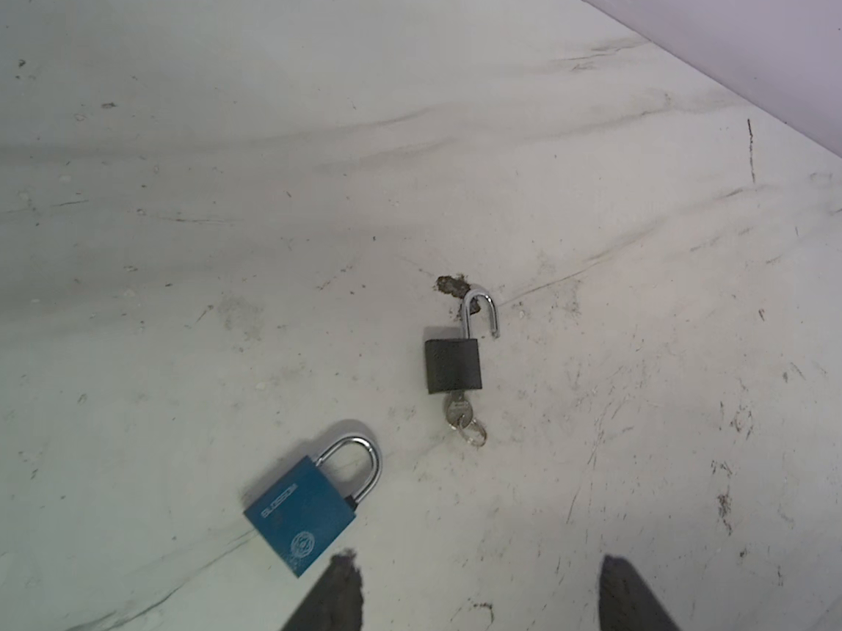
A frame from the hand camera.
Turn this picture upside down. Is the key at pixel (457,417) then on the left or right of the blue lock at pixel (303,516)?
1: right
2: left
2
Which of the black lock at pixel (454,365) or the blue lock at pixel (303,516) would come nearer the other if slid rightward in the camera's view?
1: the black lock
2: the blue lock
2
